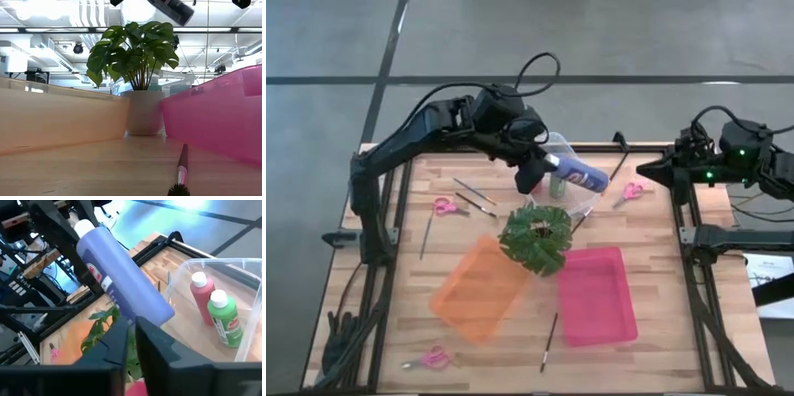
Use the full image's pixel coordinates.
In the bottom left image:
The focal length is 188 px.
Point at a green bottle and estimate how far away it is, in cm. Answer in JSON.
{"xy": [224, 321], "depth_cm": 36.2}
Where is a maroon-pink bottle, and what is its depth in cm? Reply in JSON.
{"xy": [202, 298], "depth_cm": 42.2}
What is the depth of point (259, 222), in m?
1.84
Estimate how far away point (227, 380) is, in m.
0.04
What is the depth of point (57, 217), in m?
0.24
